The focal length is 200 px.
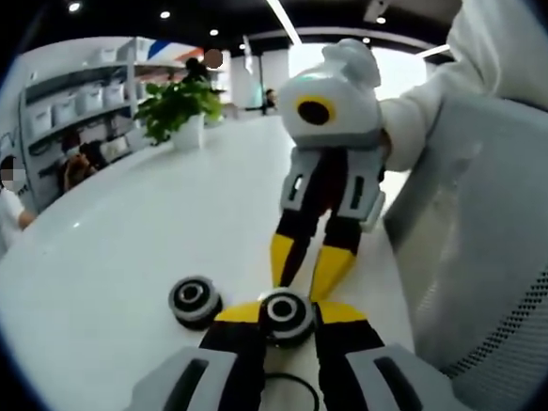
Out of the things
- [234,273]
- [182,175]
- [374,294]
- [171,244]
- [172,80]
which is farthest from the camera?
[172,80]

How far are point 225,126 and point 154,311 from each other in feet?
4.503

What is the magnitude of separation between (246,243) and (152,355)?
0.147 metres

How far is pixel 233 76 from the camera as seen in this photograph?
4275 millimetres

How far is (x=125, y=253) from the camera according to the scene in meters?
0.200

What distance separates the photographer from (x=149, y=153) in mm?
816

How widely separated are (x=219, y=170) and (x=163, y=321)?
13.81 inches

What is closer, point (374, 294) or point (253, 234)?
point (374, 294)

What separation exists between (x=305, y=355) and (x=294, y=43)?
5.433m

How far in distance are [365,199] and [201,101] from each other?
685 mm

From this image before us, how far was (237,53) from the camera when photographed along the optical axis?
12.841 ft

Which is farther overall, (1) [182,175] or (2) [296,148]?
(1) [182,175]

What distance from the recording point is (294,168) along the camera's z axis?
6.88 inches

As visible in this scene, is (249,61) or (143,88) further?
(143,88)

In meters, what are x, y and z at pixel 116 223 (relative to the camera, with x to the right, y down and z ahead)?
(-0.278, 0.029, 0.269)

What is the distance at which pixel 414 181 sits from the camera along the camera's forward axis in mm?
193

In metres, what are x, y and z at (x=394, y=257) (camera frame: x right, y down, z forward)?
(0.118, 0.051, 0.167)

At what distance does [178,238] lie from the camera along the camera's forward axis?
223 mm

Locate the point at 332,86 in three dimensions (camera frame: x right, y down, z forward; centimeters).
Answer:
(3.6, -7.6, 10.6)

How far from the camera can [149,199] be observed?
33.6cm

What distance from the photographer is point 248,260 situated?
186 mm

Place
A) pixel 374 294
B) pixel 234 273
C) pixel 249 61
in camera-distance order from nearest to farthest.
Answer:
pixel 374 294 → pixel 234 273 → pixel 249 61
